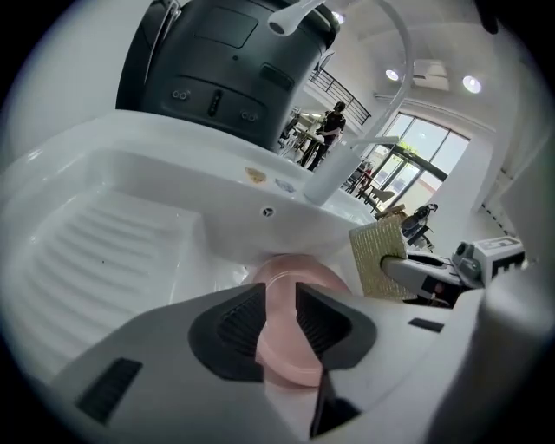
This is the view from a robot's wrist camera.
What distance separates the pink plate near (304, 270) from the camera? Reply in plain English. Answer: The distance between the lens and the pink plate near (304, 270) is 28.6 centimeters.
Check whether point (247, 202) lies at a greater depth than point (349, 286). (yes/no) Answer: no
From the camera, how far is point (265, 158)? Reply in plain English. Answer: Looking through the camera, point (265, 158) is about 23.6 centimeters away.
